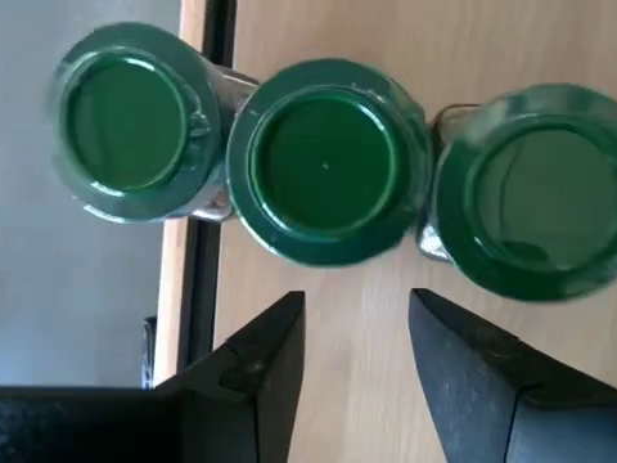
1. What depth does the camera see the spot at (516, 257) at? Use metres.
0.080 m
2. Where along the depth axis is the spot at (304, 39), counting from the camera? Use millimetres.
184 mm
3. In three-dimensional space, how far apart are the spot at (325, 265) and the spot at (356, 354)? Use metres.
0.124 m
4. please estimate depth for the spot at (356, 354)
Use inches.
7.9 in
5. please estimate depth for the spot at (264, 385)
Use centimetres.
6.0 cm
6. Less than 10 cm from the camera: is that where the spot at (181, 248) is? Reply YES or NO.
NO
